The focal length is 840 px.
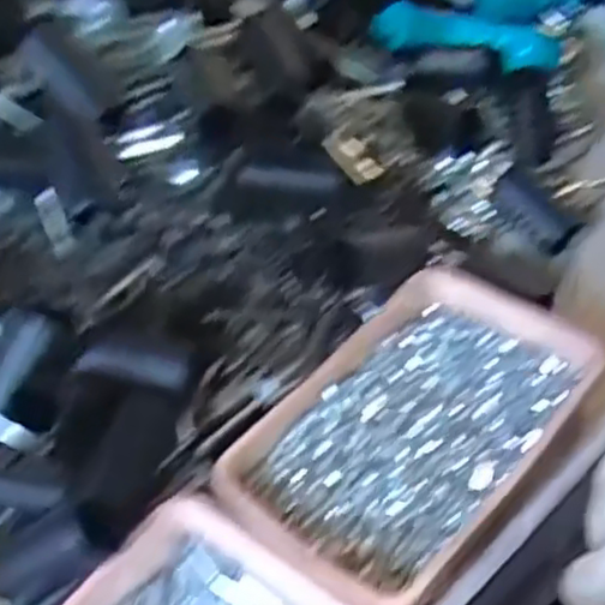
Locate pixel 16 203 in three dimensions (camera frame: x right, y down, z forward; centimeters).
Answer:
(-17.1, -5.6, 55.9)

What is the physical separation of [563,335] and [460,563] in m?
0.16

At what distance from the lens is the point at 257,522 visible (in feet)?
1.42

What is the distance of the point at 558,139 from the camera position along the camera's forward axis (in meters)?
0.65

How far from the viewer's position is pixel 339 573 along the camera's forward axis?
15.85 inches

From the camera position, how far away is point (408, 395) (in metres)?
0.51

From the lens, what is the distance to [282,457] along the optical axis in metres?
0.48

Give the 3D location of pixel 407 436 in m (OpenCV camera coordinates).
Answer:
(0.063, 0.080, 0.483)

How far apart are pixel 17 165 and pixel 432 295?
0.27 meters

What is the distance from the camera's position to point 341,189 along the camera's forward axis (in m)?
0.58

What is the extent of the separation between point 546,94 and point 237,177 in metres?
0.27

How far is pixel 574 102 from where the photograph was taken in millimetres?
663

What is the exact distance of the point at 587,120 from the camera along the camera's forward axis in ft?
2.15

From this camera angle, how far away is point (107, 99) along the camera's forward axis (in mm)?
619

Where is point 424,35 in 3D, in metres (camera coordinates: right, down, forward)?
(0.103, -0.212, 0.713)
